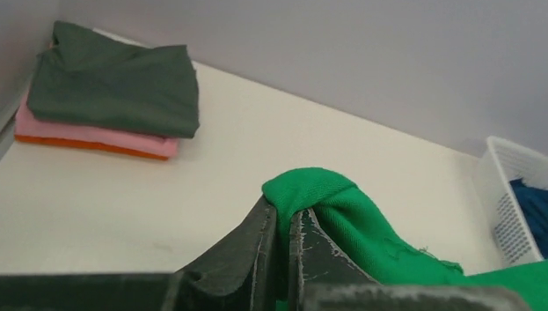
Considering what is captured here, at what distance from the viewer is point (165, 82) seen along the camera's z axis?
0.637 metres

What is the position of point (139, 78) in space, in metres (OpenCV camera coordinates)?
(-0.215, -0.124, 0.624)

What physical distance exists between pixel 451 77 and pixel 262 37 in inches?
16.46

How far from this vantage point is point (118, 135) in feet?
1.883

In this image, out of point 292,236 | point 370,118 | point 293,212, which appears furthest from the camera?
point 370,118

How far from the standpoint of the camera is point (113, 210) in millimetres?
554

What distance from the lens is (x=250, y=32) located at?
2.452 ft

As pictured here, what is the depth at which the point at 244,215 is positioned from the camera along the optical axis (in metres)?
0.619

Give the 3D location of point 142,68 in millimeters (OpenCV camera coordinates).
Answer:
(-216, -145, 641)

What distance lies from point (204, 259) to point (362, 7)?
69.4 cm

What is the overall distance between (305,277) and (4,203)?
561 mm

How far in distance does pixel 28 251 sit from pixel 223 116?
1.217ft

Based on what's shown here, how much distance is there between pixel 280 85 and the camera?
0.837 metres

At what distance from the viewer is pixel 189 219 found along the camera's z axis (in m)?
0.584

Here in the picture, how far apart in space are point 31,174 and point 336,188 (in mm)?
548

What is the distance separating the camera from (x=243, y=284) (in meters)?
0.069

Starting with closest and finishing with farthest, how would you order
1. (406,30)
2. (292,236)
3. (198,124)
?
1. (292,236)
2. (198,124)
3. (406,30)

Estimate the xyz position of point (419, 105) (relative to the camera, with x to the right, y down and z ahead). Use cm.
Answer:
(34.0, -11.7, 85.4)

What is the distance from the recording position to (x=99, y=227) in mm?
533

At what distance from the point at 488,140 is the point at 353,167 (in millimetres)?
362

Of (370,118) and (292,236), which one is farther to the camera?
(370,118)

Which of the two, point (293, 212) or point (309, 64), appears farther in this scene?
point (309, 64)
